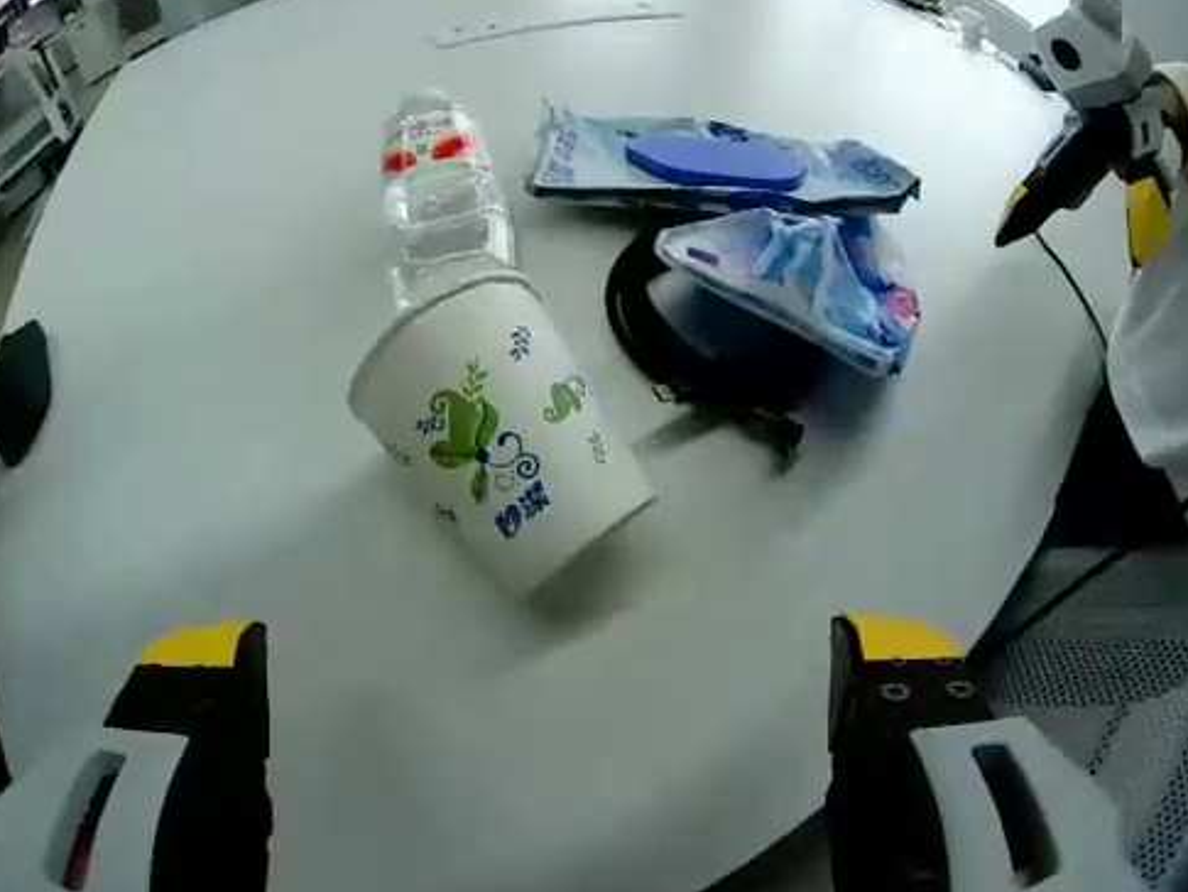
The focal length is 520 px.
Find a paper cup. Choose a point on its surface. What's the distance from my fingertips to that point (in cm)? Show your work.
Where the fingertips would meet: pixel (538, 598), depth ≈ 12.4 cm
Paper cup: pixel (471, 390), depth ≈ 13.4 cm
Ahead = object depth − fingertip depth = 13.4 − 12.4 = 1.0 cm
Right of the fingertips ≈ -1.7 cm
Down from the fingertips ≈ -5.3 cm
Distance = √(ahead² + right² + down²) = √(1.0² + (-1.7)² + (-5.3)²) = 5.7 cm
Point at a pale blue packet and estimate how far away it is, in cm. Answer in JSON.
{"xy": [579, 153], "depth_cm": 26.8}
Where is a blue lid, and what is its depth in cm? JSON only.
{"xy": [694, 160], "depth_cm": 25.2}
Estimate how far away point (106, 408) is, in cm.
19.9
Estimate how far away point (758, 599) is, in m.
0.16
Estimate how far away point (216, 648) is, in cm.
8.1
